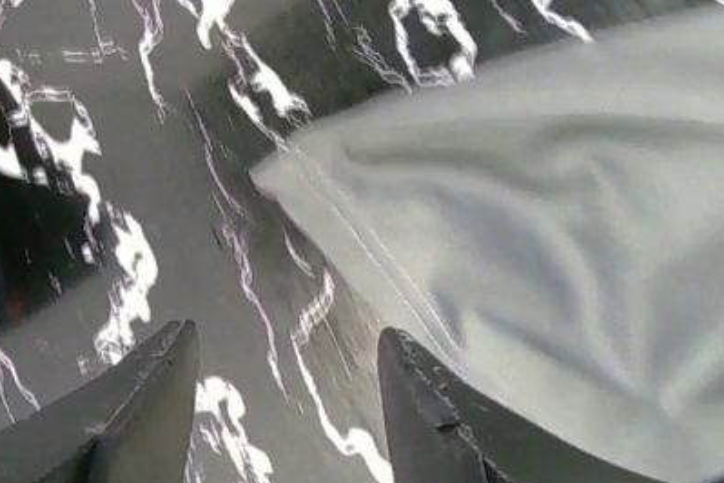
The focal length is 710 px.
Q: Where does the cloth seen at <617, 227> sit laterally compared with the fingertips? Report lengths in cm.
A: Right: 11.5 centimeters
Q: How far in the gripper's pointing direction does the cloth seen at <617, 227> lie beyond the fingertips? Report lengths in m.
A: 0.087 meters
